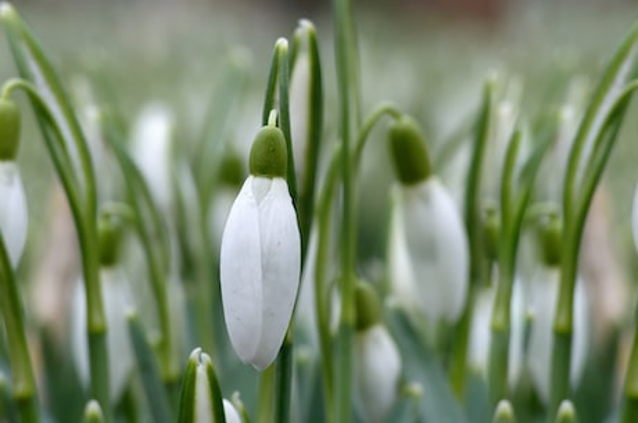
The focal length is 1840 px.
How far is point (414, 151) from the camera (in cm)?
22.6
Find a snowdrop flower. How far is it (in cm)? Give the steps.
Position in the image: (261, 255)
Opposite edges: (255, 366), (269, 125)
Apparent size = √((269 − 255)² + (366 − 125)²) = 241 px
Physical size ≈ 2.4 cm
Depth = focal length × physical size / apparent size = 1840 × 2.4 / 241 = 18.3 cm
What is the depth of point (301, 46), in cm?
21.2
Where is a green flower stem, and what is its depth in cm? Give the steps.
Position in the image: (472, 239)
Opposite edges: (458, 397), (488, 81)
Apparent size = √((488 − 458)² + (397 − 81)²) = 317 px
Physical size ≈ 4.1 cm
Depth = focal length × physical size / apparent size = 1840 × 4.1 / 317 = 23.8 cm
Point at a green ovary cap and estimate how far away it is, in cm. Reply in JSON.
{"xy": [409, 151], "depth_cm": 22.6}
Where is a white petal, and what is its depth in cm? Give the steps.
Position in the image: (278, 269)
Opposite edges: (269, 364), (282, 179)
Apparent size = √((282 − 269)² + (364 − 179)²) = 185 px
Physical size ≈ 1.9 cm
Depth = focal length × physical size / apparent size = 1840 × 1.9 / 185 = 18.9 cm
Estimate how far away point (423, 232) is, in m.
0.232
